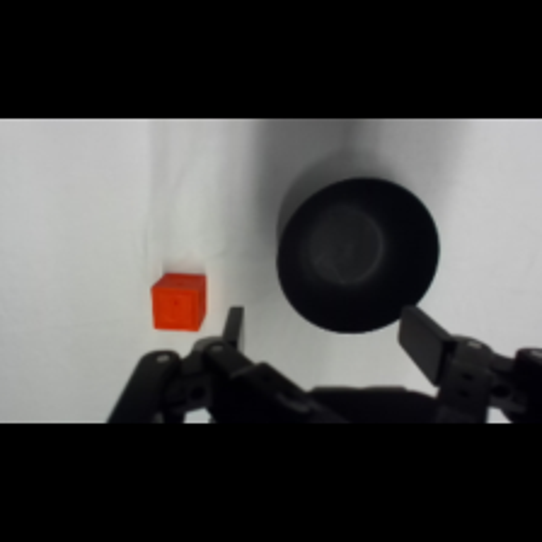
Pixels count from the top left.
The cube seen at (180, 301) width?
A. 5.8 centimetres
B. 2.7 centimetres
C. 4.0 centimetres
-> A
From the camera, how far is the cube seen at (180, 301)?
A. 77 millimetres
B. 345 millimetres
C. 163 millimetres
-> B
